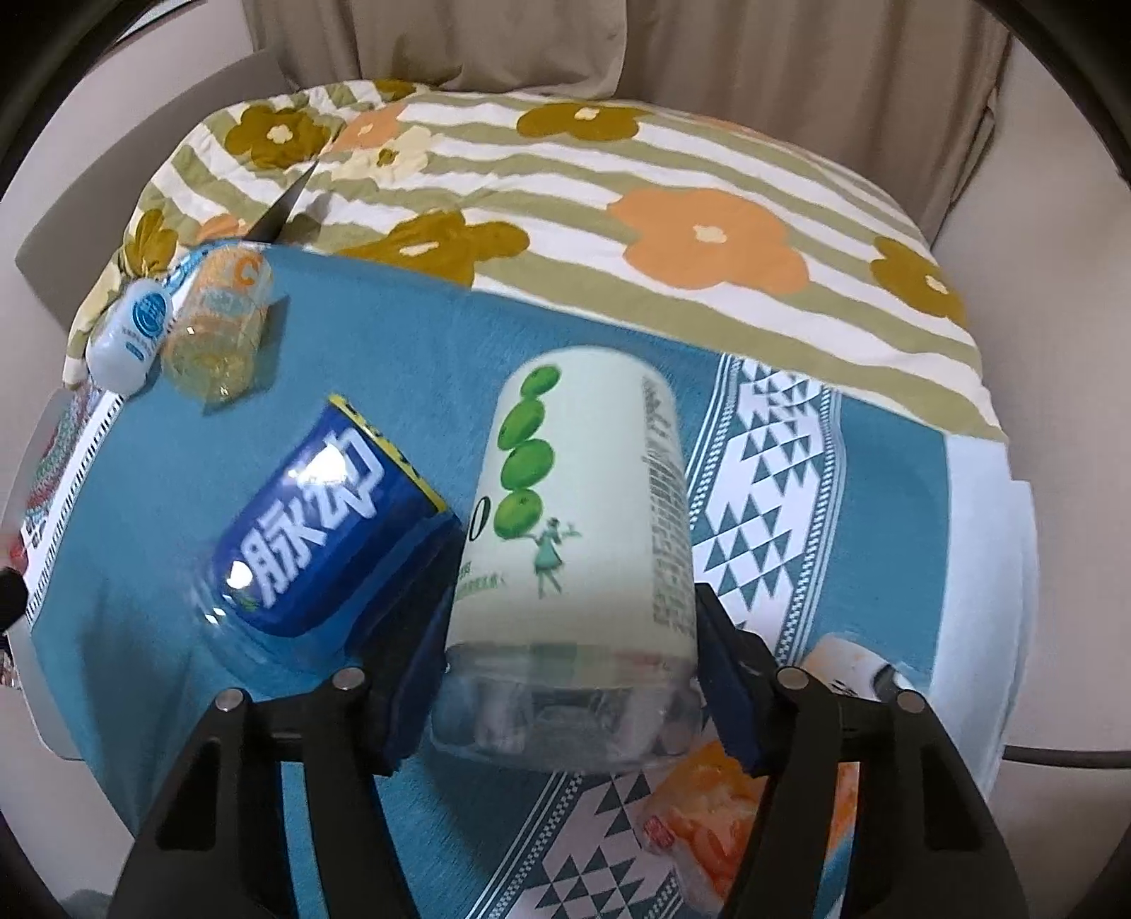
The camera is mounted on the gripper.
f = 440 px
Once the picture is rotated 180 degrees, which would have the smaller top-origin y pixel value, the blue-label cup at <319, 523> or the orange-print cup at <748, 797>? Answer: the orange-print cup
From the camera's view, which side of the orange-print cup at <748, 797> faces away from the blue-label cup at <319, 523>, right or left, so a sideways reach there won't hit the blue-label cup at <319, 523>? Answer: right
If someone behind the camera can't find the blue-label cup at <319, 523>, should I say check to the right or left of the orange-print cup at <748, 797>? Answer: left
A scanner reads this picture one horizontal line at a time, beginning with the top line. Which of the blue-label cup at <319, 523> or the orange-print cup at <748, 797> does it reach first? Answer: the blue-label cup
